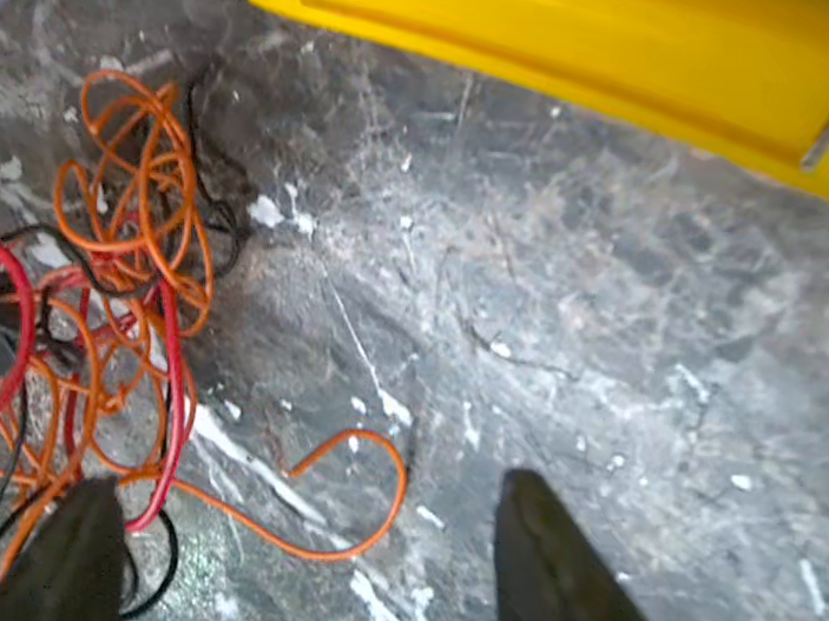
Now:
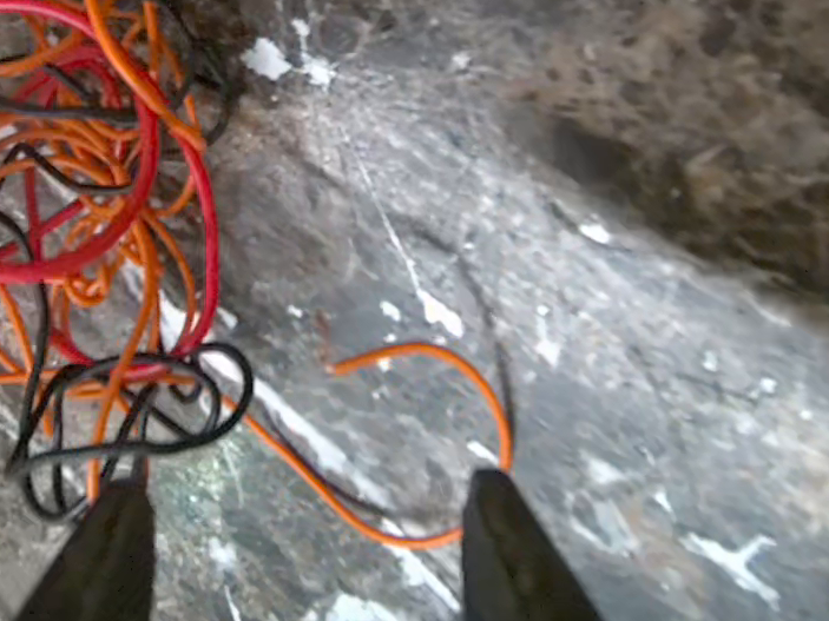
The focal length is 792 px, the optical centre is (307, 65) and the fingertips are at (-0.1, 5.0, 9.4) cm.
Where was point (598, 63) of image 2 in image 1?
[498, 230]
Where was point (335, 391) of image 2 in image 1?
[317, 468]
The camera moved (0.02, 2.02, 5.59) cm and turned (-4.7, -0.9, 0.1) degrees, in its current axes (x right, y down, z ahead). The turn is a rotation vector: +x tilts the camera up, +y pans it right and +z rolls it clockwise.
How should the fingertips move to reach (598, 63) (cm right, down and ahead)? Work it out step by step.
Same point in image 1: (498, 230)
Lens distortion: small, but non-square pixels can throw off triangulation
Estimated depth ≈ 12.4 cm
Right of the camera = (x − centre x) × depth / focal length = (598 − 307) × 12.4 / 792 = 4.6 cm
Down from the camera = (y − centre y) × depth / focal length = (63 − 65) × 12.4 / 792 = 0.0 cm
Offset = (right, down, depth) − fingertips = (4.6, 0.0, 12.4) − (-0.1, 5.0, 9.4) = (4.7, -5.0, 3.0) cm
Between the fingers? no
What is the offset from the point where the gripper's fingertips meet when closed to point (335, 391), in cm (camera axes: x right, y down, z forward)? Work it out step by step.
Same point in image 1: (317, 468)
Lens distortion: small
With the camera's turn undone = (317, 468) rotated by (4.7, 0.9, -0.1) degrees = (329, 389)
Disparity in x = 329 − 335 = -6 px, too small to triangulate
Estimated depth ≈ 16.4 cm
Right of the camera ≈ 0.6 cm
Down from the camera ≈ 6.3 cm
Offset = (right, down, depth) − fingertips = (0.6, 6.3, 16.4) − (-0.1, 5.0, 9.4) = (0.7, 1.3, 7.0) cm
Between the fingers? no
